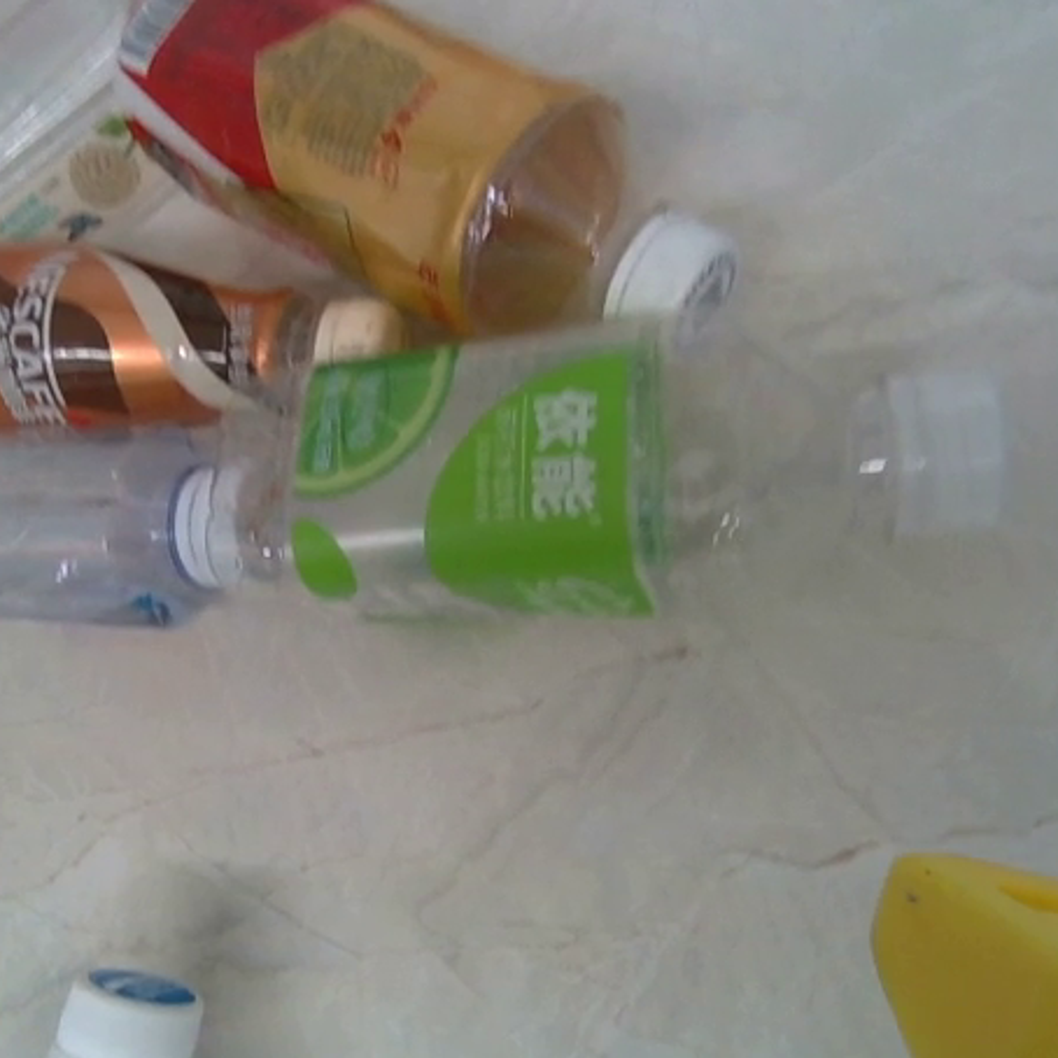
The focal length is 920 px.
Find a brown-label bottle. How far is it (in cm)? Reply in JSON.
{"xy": [87, 341], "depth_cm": 24.6}
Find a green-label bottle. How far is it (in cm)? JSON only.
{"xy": [506, 476], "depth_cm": 18.0}
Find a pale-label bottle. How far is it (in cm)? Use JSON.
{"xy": [17, 117], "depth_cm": 28.4}
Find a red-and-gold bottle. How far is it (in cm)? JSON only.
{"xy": [364, 129], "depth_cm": 21.3}
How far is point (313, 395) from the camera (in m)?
0.206
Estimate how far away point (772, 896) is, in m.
0.192
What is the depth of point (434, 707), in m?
0.232
